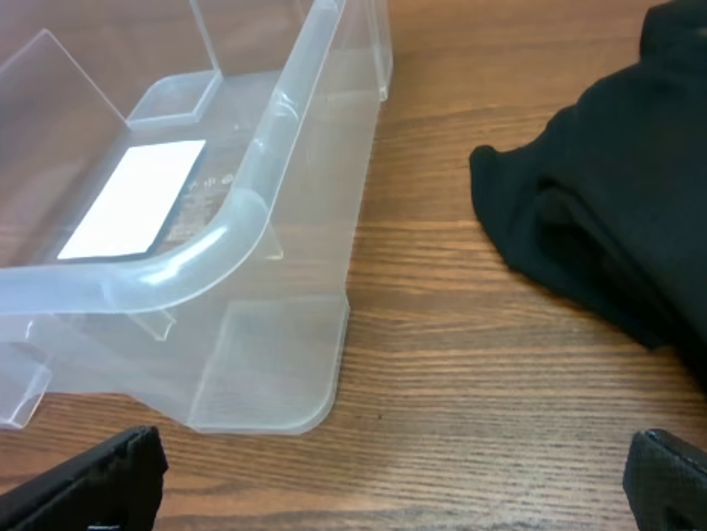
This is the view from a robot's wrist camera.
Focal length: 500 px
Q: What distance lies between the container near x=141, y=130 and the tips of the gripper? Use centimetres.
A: 43.8 cm.
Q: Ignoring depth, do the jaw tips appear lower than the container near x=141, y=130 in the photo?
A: Yes.
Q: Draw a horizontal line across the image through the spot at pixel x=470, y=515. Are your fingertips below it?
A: No.
